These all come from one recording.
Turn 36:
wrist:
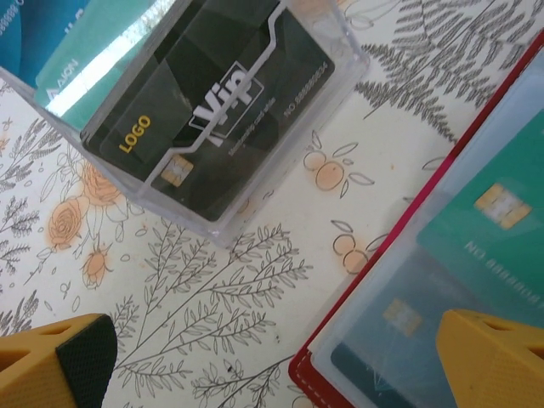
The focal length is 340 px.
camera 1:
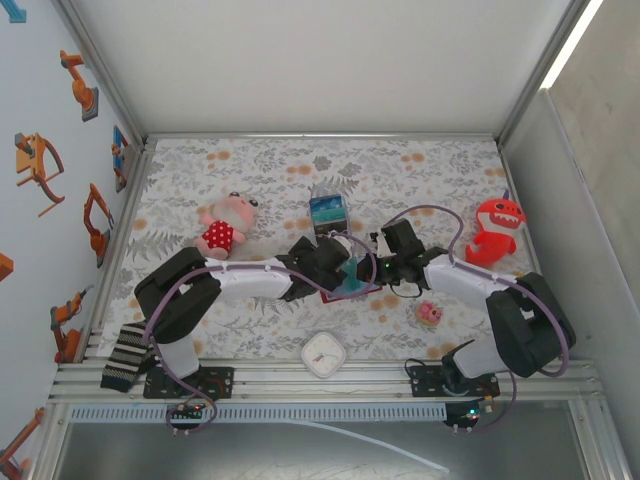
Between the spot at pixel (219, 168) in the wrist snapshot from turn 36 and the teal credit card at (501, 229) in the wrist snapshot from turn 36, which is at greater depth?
The spot at pixel (219, 168) in the wrist snapshot from turn 36.
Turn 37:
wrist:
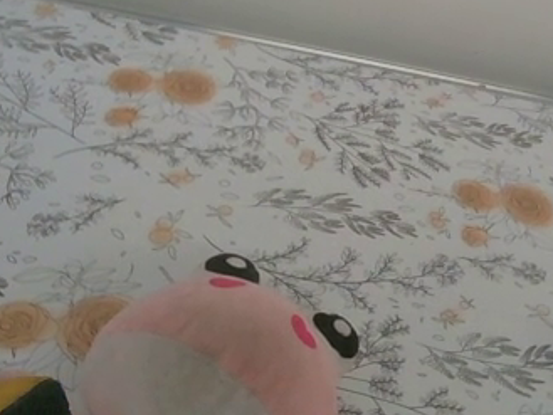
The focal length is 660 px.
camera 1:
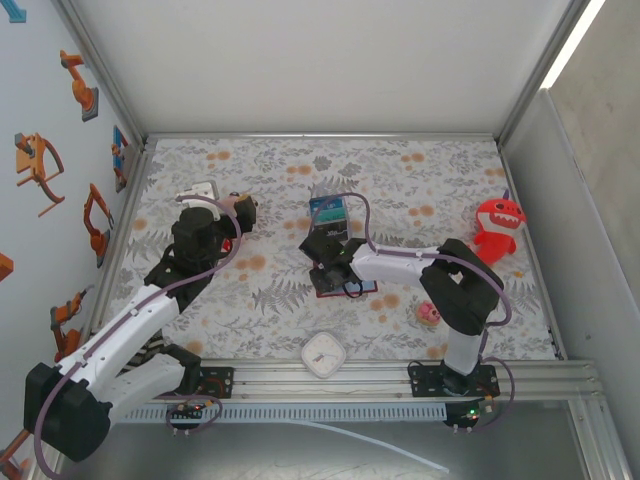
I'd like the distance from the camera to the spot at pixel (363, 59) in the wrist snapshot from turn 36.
Somewhere near 144 mm.
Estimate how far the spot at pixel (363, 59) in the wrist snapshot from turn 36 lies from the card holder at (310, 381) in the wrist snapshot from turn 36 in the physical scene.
Somewhere around 133 mm.
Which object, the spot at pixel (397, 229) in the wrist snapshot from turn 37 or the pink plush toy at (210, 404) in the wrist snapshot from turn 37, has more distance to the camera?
The spot at pixel (397, 229) in the wrist snapshot from turn 37 is further.
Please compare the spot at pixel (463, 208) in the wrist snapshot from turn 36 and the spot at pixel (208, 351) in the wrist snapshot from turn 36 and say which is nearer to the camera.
The spot at pixel (463, 208) in the wrist snapshot from turn 36 is closer to the camera.
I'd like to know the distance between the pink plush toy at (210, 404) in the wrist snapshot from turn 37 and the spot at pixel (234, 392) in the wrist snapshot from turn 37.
9 mm
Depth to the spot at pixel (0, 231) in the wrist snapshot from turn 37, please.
It's roughly 398 mm from the lens.
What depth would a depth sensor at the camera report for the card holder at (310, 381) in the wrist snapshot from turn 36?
Roughly 126 mm.
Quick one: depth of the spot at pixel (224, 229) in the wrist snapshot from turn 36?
Maybe 148 mm.
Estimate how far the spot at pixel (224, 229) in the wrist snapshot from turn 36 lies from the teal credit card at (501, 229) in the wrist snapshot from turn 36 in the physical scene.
It comes to 101 mm.
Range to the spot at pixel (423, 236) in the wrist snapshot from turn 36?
It's about 112 mm away.
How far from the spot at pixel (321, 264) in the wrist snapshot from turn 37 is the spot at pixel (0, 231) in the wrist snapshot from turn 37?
Close to 183 mm.
